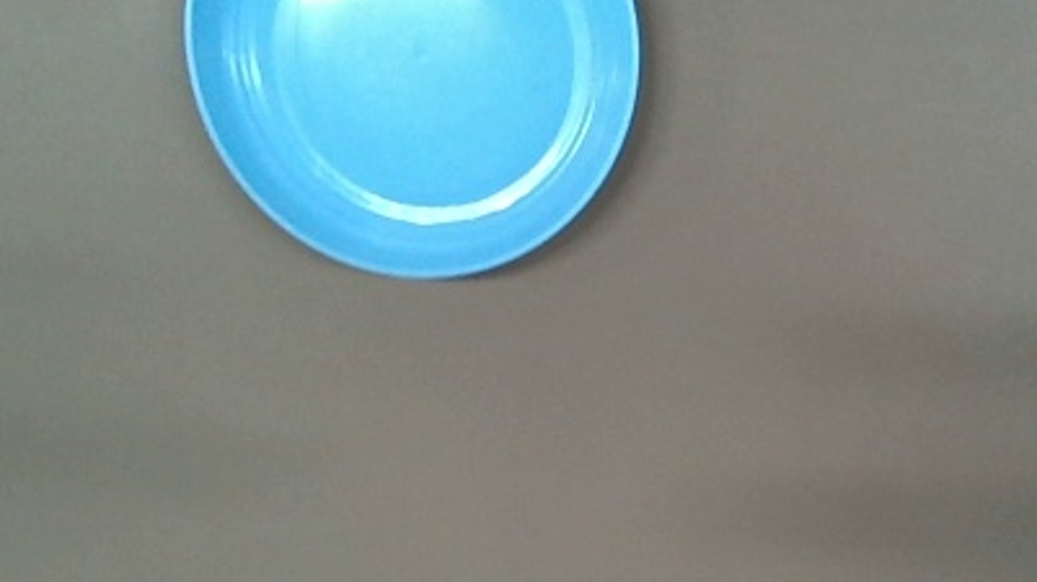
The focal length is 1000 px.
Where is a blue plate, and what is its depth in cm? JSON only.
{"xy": [409, 19], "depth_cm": 45.2}
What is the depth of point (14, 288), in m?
0.486
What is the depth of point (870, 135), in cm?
47.0
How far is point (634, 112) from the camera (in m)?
0.466
